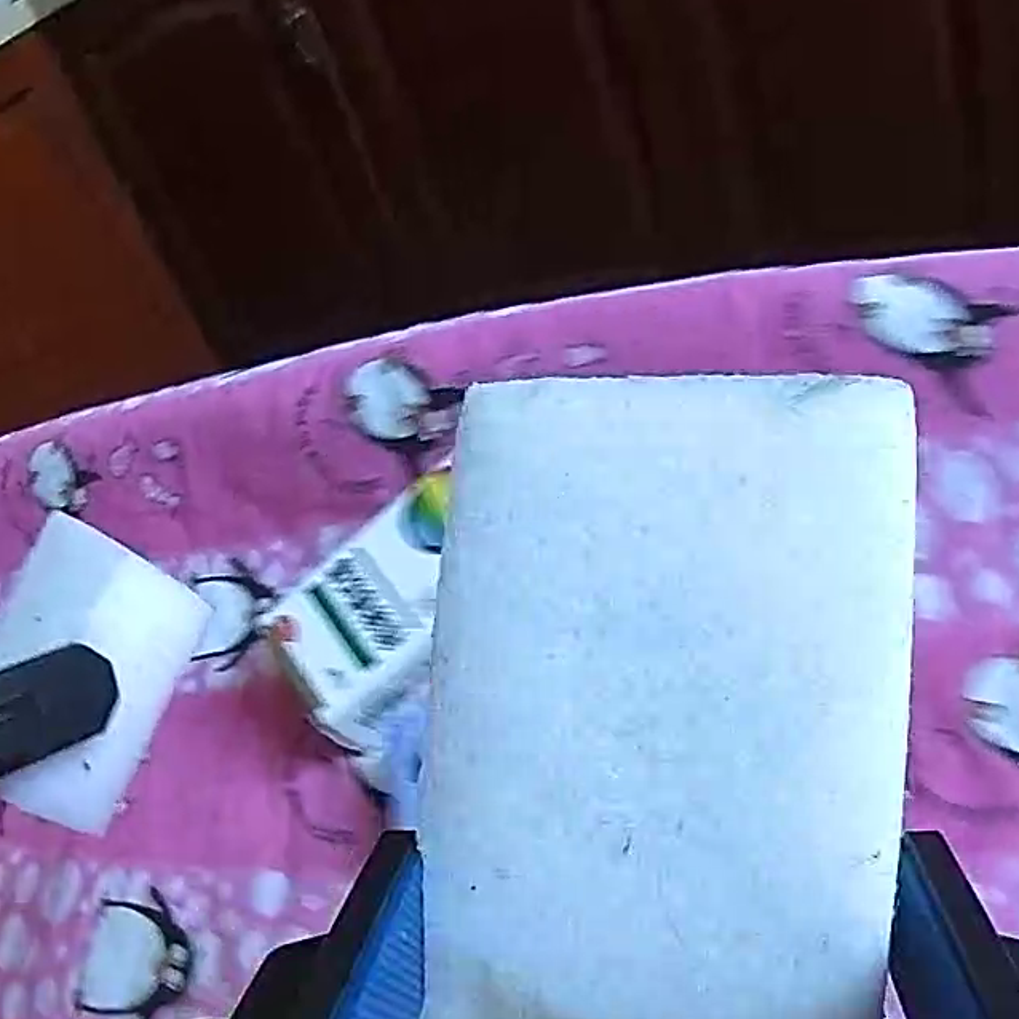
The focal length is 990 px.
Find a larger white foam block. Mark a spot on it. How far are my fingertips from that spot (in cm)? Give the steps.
Where the fingertips would meet: at (652, 880), depth ≈ 12.9 cm
Larger white foam block: at (674, 580), depth ≈ 10.7 cm
Ahead = object depth − fingertip depth = 10.7 − 12.9 = -2.2 cm
Right of the fingertips ≈ 0.2 cm
Down from the fingertips ≈ -3.9 cm
Total distance = √(ahead² + right² + down²) = √((-2.2)² + 0.2² + (-3.9)²) = 4.5 cm
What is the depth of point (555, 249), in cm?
124.4
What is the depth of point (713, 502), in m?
0.109
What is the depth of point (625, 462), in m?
0.112
